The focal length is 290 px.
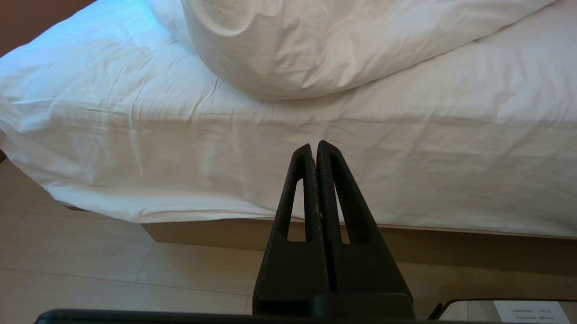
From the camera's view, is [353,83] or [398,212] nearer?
[353,83]

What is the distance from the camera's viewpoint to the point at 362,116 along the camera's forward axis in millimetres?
406

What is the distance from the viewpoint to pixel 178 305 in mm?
775

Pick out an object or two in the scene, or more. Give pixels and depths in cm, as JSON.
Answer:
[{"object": "bed", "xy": [405, 171], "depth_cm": 44.2}]

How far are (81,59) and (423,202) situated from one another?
2.100 feet

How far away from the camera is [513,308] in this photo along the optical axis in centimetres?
54.1

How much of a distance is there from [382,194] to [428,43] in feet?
0.75

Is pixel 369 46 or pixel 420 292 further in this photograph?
pixel 420 292

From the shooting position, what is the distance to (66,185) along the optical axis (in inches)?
24.96

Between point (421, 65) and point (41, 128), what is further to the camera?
point (41, 128)

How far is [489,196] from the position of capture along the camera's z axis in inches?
17.61

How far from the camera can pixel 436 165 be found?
427 millimetres

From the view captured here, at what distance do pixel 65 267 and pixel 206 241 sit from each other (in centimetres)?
44.2

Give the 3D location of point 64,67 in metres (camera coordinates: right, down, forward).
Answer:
(-0.394, -0.177, 0.519)

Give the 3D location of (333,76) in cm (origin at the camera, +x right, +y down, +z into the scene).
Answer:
(5.7, -11.4, 36.9)

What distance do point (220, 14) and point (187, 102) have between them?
17.3 cm

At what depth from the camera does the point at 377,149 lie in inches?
16.93

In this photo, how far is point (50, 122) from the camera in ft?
1.69
